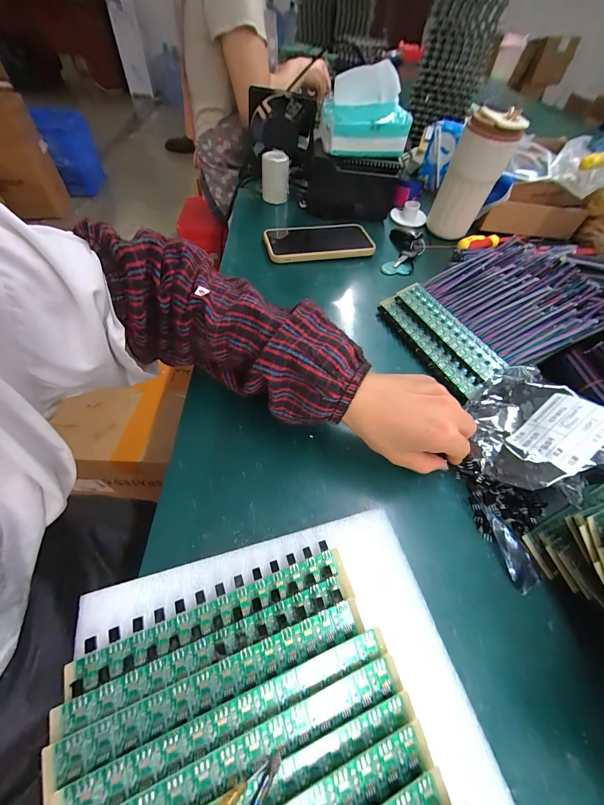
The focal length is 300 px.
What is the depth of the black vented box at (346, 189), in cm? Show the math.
Edges: (306, 190), (396, 190)
Real span ≈ 15.5 cm
Span in pixels = 396 - 306 = 90 px
Depth = focal length · real span / span in pixels = 300 · 15.5 / 90 = 51.7 cm
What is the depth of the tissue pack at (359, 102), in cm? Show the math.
Edges: (383, 59), (383, 158)
Real span ≈ 15.1 cm
Span in pixels = 158 - 59 = 99 px
Depth = focal length · real span / span in pixels = 300 · 15.1 / 99 = 45.8 cm
